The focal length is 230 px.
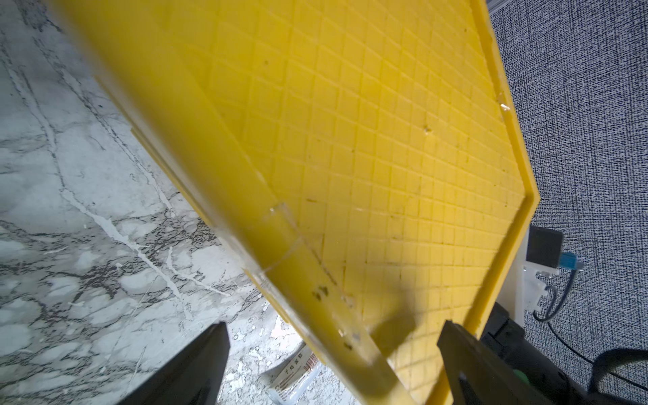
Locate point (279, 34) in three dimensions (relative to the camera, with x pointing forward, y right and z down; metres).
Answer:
(0.074, -0.017, -0.053)

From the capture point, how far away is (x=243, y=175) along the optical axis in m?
0.063

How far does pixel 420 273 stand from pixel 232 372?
0.841 feet

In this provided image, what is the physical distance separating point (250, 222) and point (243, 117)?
2.9cm

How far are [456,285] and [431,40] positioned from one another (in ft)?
0.431

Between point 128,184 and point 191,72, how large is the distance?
0.707 feet

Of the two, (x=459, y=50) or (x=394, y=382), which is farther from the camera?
(x=459, y=50)

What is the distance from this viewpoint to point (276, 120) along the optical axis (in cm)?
7.2

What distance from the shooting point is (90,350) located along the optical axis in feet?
0.647

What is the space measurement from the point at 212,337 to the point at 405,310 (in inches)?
3.32

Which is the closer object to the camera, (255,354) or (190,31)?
(190,31)

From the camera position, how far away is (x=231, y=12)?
0.067 meters

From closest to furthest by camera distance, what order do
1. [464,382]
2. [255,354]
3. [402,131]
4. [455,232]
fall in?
[464,382]
[402,131]
[455,232]
[255,354]

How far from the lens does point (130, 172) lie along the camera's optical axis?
0.215 meters

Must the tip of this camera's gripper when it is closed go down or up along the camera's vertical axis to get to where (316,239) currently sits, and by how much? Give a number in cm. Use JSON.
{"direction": "up", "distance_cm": 4.0}

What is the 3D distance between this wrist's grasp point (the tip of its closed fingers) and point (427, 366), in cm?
6.0

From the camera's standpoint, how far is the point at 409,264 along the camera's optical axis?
0.110 m

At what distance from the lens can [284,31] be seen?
0.075 meters

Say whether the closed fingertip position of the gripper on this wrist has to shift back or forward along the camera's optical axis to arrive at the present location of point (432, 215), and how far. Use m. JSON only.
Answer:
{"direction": "forward", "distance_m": 0.024}

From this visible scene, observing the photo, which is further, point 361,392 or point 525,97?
point 525,97

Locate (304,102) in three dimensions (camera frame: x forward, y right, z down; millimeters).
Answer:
(78, -9, -34)

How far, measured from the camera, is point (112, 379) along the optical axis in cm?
20.4

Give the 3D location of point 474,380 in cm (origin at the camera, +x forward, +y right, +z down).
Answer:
(7.2, 4.5, 5.2)

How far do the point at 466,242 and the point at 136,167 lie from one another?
28.7 cm

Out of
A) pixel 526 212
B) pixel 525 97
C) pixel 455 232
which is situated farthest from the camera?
pixel 525 97

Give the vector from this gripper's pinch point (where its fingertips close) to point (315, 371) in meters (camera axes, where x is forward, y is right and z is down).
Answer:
(0.193, -0.020, 0.147)

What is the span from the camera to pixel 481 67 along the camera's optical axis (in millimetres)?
157
